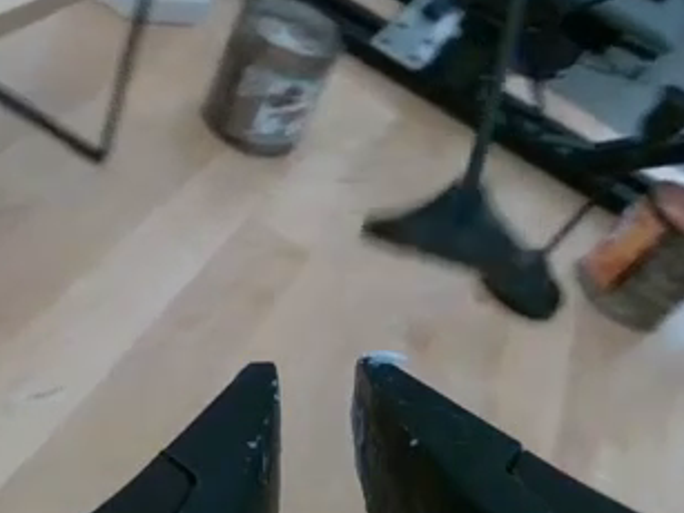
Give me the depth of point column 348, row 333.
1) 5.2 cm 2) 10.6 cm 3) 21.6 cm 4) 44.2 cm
4
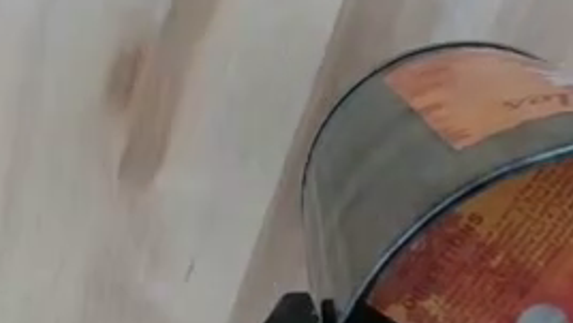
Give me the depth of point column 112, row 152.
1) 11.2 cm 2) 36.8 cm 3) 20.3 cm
3
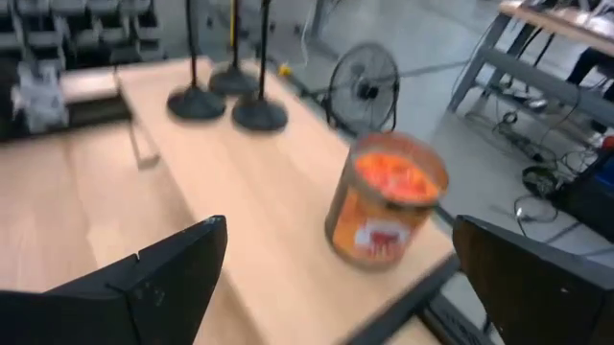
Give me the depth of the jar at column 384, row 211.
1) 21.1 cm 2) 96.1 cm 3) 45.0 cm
1
